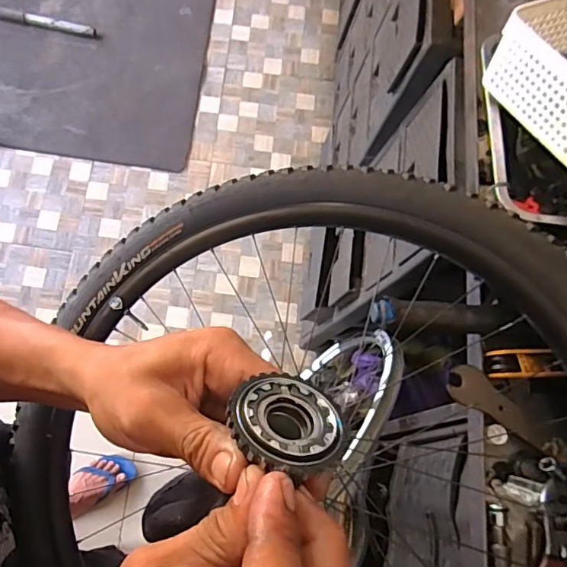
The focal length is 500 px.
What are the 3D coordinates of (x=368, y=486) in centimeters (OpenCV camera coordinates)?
(13.4, 35.3, 86.0)

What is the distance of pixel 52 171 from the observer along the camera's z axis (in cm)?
155.4

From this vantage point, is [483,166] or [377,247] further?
[377,247]

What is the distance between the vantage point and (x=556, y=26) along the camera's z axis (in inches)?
28.42

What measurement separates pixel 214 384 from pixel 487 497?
18.76 inches

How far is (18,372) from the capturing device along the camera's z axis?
0.294 m

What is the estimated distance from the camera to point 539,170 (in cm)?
72.7

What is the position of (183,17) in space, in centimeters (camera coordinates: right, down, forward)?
(-38.5, -92.7, 185.2)

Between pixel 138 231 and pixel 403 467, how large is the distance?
56.5cm

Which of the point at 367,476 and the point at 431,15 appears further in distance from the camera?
the point at 431,15

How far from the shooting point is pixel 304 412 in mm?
210

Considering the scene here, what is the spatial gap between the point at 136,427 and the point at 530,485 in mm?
520

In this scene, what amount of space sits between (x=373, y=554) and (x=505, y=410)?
430 millimetres

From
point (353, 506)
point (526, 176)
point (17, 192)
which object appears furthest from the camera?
point (17, 192)

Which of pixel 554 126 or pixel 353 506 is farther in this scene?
pixel 353 506

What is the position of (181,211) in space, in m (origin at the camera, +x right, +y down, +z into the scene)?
(-0.142, -0.090, 0.655)

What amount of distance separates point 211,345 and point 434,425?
2.041ft

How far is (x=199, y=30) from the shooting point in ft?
6.096

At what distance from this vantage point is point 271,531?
6.14 inches

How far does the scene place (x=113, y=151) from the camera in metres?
1.637

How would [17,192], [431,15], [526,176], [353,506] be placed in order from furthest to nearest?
[17,192] → [431,15] → [353,506] → [526,176]

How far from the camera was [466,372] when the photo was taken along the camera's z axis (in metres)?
0.635

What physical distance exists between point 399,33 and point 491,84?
0.521m
